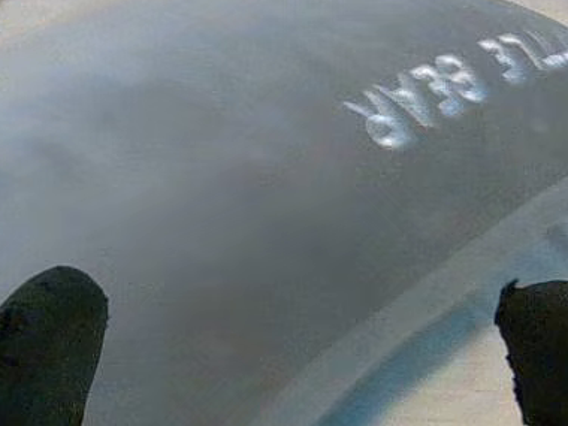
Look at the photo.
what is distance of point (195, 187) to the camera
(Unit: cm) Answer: Looks like 17.5 cm.
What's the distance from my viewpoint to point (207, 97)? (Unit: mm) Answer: About 197 mm.
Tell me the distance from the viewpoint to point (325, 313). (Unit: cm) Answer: 18.1 cm or so.
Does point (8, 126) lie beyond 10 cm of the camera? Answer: Yep.
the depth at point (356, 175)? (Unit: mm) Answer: Around 194 mm.
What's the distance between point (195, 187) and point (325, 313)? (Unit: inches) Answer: Around 2.1 in, point to point.
